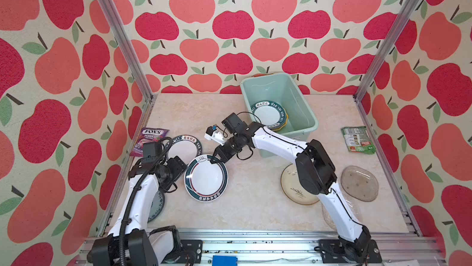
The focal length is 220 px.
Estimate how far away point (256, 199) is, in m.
0.875
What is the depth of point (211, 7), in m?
0.916
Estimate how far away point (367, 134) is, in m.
1.064
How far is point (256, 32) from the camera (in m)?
1.002
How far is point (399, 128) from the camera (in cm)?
94.8
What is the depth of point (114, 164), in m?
0.948
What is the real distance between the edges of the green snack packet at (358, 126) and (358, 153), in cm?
13.7
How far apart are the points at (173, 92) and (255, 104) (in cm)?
47.6
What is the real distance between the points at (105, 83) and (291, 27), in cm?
82.5
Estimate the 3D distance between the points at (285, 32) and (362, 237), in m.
0.837
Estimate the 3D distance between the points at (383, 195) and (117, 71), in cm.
124.6
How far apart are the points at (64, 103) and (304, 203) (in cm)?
88.6
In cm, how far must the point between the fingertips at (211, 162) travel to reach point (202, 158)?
4.1
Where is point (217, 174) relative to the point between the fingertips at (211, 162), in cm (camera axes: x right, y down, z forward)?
2.6, 4.5, -2.3
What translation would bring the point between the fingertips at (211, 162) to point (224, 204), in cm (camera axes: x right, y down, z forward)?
5.5, 15.9, -3.7
